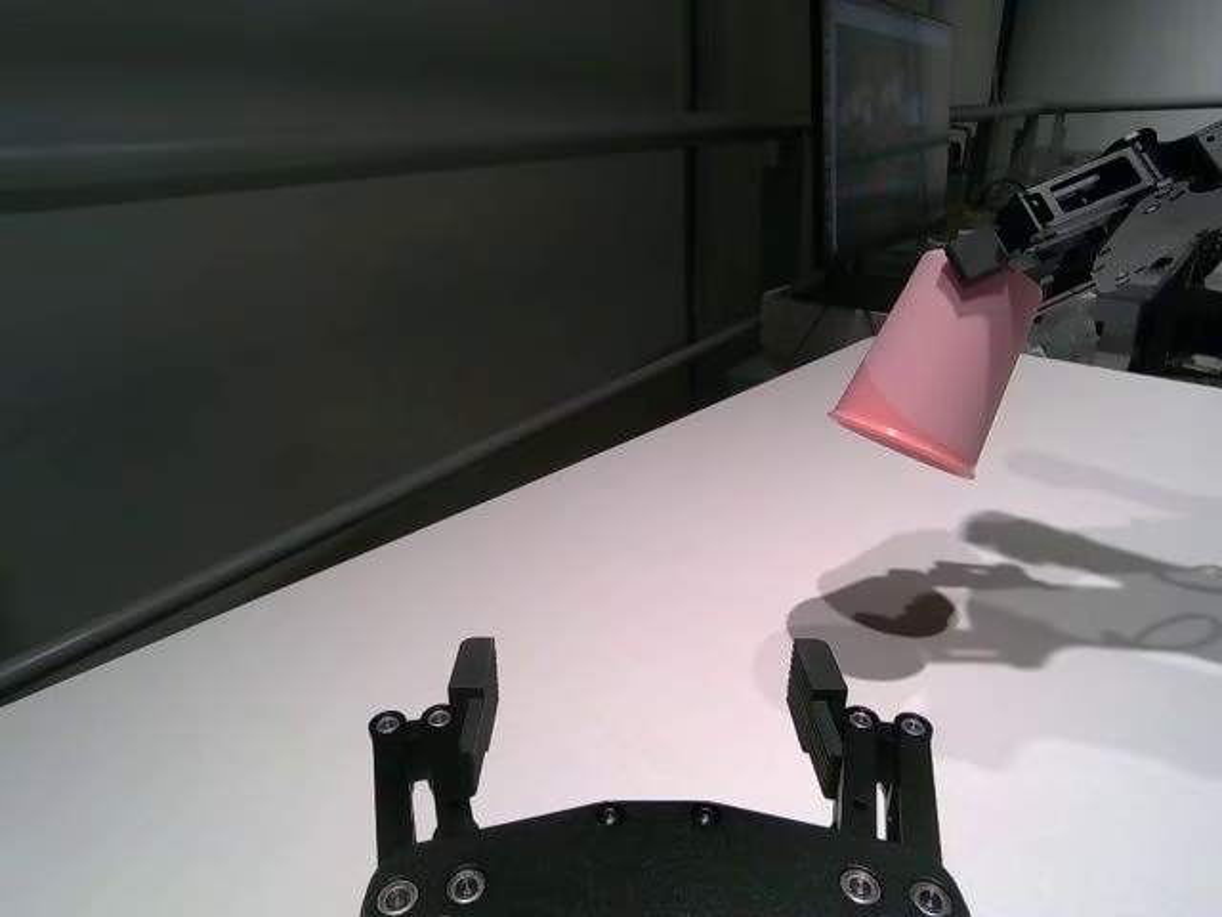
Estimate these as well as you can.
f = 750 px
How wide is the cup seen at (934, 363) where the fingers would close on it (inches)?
Maybe 2.1 inches.

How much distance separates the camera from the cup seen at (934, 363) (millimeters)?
I'd say 303 millimeters.

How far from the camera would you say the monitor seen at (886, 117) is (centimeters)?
The depth is 114.9 centimeters.

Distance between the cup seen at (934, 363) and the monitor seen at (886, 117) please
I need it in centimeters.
Somewhere around 102.2 centimeters.

